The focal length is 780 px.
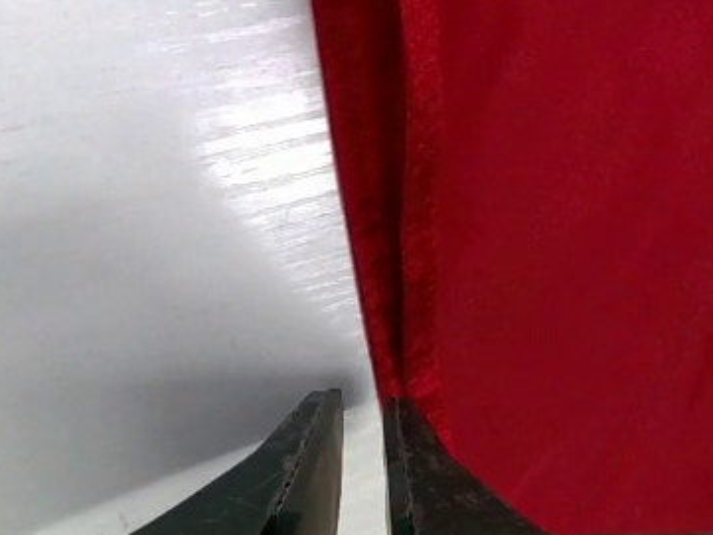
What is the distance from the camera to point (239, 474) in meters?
0.10

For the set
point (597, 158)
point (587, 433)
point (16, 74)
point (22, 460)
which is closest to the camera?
point (16, 74)

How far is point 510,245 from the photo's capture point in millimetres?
153

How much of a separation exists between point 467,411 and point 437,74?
0.244 ft

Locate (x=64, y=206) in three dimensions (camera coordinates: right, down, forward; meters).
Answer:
(-0.044, -0.009, 0.118)

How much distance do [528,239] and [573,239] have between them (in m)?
0.01

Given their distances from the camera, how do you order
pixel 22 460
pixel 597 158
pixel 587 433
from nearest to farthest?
pixel 22 460 → pixel 597 158 → pixel 587 433

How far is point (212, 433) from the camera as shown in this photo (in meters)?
0.15

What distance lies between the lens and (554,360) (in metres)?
0.17

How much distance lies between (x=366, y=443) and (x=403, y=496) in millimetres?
71

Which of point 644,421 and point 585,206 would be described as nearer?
point 585,206

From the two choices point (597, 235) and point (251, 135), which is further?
point (597, 235)

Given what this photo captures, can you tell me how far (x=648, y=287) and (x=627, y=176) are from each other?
1.20 inches

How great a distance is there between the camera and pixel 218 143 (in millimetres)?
124

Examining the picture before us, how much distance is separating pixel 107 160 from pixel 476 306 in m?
0.08

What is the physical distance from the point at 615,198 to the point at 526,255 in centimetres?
2.3

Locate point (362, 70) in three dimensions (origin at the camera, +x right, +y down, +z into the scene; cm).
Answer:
(0.1, -3.1, 12.7)

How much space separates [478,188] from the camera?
14.5 centimetres

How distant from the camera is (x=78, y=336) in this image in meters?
0.13

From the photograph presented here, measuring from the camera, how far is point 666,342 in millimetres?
186

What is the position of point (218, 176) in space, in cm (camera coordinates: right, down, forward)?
(-2.2, -1.4, 12.6)

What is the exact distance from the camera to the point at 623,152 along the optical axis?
15.7cm

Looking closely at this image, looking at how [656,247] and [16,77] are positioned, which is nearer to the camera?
[16,77]
